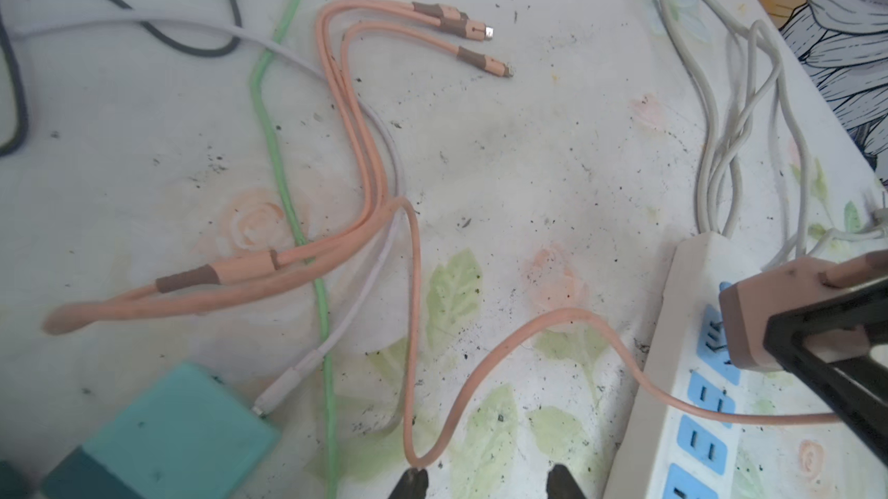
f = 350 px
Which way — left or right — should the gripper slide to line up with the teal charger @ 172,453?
left

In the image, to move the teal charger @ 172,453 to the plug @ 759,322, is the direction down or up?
up

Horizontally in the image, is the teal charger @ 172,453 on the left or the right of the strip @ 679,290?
left

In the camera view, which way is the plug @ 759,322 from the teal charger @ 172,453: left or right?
right

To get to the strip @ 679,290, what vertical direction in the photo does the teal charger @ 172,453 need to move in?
up

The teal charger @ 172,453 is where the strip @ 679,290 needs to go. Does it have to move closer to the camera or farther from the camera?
closer

